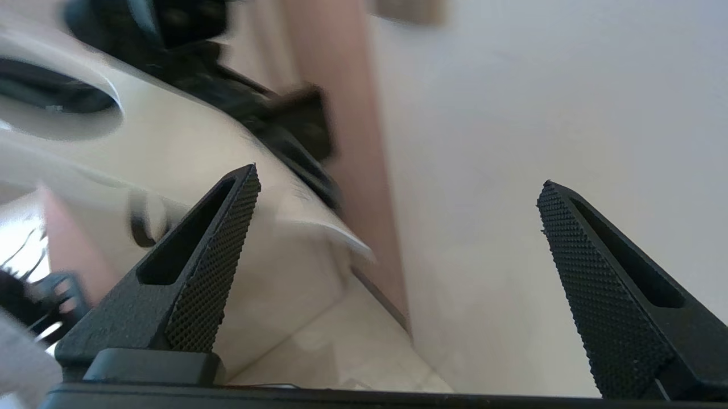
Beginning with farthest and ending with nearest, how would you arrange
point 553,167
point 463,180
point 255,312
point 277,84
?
point 255,312 > point 277,84 > point 463,180 > point 553,167

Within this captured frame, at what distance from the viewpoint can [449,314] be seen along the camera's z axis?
635 mm

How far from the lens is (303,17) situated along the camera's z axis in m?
0.562

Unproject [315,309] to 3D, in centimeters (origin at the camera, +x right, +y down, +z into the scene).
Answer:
(-13.8, 28.4, 100.2)

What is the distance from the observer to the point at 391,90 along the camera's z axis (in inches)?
16.66

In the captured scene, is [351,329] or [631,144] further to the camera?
[351,329]

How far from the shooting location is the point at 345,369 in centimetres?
90.8

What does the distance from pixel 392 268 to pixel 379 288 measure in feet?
0.698

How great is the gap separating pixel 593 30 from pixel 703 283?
0.184 meters

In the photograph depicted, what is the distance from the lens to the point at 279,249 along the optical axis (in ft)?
2.788

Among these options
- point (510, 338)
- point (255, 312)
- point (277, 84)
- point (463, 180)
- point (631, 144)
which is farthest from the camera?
point (255, 312)

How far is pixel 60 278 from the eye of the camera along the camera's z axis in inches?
22.62

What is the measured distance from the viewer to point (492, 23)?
0.882 ft

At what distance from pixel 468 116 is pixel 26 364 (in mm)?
454

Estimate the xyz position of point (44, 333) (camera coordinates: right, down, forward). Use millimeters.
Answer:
(-447, 178, 501)

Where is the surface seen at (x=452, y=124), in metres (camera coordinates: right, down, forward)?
(0.086, -0.081, 0.367)

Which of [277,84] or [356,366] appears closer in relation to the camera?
[277,84]

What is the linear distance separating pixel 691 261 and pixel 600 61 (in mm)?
147

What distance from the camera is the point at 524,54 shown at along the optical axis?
26.2cm

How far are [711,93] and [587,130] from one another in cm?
7.1

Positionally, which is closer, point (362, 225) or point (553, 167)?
point (553, 167)

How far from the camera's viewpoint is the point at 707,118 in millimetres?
194

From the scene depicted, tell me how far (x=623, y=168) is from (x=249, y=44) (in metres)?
0.603
